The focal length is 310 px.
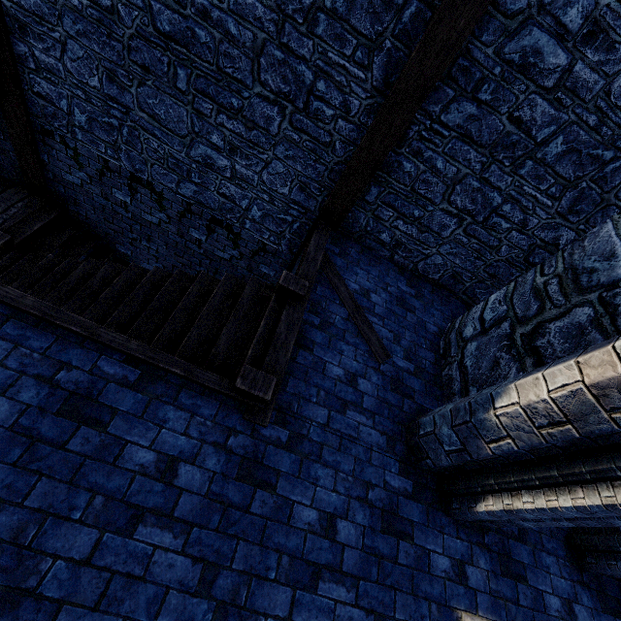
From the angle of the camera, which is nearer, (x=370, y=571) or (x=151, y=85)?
(x=370, y=571)

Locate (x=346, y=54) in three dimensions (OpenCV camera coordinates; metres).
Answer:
(0.42, -2.92, 3.55)

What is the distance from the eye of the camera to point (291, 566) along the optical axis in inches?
99.1

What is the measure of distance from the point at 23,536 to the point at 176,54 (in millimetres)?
5073

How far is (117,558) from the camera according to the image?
2125 millimetres

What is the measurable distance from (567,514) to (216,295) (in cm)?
405

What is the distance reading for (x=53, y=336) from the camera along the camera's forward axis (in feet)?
8.75

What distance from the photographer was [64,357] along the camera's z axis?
2.62 m

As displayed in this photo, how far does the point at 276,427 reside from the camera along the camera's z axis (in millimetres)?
3062

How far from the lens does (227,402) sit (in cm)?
299

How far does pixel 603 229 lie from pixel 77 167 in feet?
25.8

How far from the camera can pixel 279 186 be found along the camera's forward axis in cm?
494

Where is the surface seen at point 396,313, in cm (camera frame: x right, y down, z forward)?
(132, 5, 478)

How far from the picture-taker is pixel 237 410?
9.80ft

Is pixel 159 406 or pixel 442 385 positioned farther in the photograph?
pixel 442 385

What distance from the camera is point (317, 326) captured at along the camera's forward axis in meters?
3.97

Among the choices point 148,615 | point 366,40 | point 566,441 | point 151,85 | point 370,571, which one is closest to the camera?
point 148,615

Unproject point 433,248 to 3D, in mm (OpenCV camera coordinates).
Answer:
(2032, -1020, 5141)

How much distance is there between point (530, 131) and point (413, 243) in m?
1.99

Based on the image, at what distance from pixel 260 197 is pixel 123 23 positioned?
8.47 feet

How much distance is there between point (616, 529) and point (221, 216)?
6957mm

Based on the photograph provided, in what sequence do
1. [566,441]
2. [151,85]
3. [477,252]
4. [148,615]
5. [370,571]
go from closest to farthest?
[148,615] → [566,441] → [370,571] → [151,85] → [477,252]
